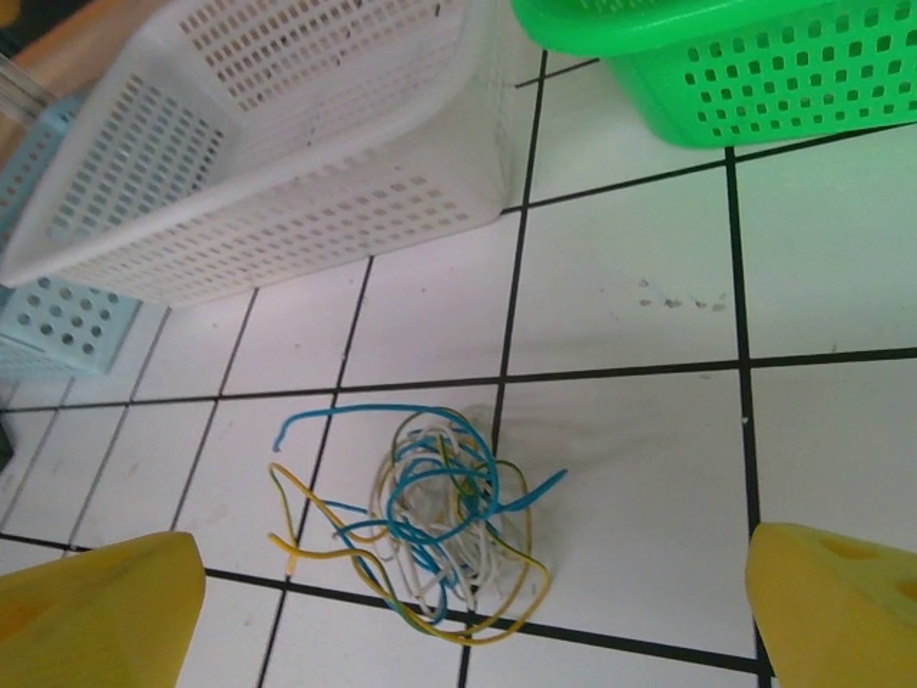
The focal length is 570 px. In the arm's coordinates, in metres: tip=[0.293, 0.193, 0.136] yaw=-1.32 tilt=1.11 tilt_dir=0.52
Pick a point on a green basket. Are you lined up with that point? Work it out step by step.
Green basket: pixel (718, 72)
Where the gripper would land, going straight down: (653, 637)
Offset right in the image ≈ 0.073 m
Offset up in the image ≈ 0.172 m
Image right, in the arm's axes = (cos(yaw), sin(yaw)) = (cos(-1.32), sin(-1.32)) = (0.248, -0.969)
Image up, in the arm's axes = (-sin(yaw), cos(yaw)) = (0.969, 0.248)
Move = offset right × image right + offset up × image up = 0.073 × (0.248, -0.969) + 0.172 × (0.969, 0.248) = (0.185, -0.028) m
Goal = tip + move = (0.293, 0.193) + (0.185, -0.028) = (0.478, 0.165) m
Distance to move = √(0.185² + (-0.028)²) = 0.187 m
Lined up (within 0.02 m)? 0.187 ≥ 0.02, so no
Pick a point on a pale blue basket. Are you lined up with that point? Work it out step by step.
Pale blue basket: pixel (62, 328)
Where the gripper would land, going straight down: (653, 637)
Offset right in the image ≈ -0.369 m
Offset up in the image ≈ 0.218 m
Image right, in the arm's axes = (cos(yaw), sin(yaw)) = (cos(-1.32), sin(-1.32)) = (0.248, -0.969)
Image up, in the arm's axes = (-sin(yaw), cos(yaw)) = (0.969, 0.248)
Move = offset right × image right + offset up × image up = -0.369 × (0.248, -0.969) + 0.218 × (0.969, 0.248) = (0.120, 0.412) m
Goal = tip + move = (0.293, 0.193) + (0.120, 0.412) = (0.413, 0.605) m
Distance to move = √(0.120² + 0.412²) = 0.429 m
Lined up (within 0.02 m)? 0.429 ≥ 0.02, so no
